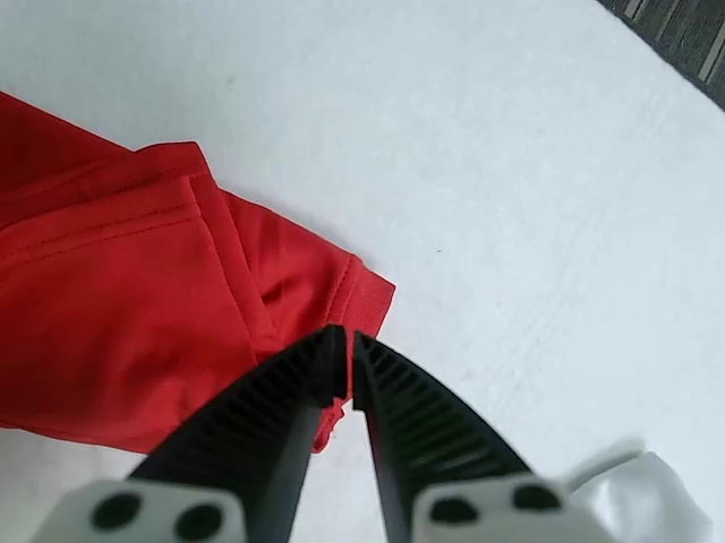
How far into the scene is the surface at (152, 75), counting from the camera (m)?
0.214m

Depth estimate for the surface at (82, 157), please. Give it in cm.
20.2cm

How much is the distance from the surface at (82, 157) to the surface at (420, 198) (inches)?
5.7in

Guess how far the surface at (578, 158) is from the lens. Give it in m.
0.265m

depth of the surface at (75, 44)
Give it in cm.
20.7cm

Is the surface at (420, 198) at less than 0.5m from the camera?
Yep

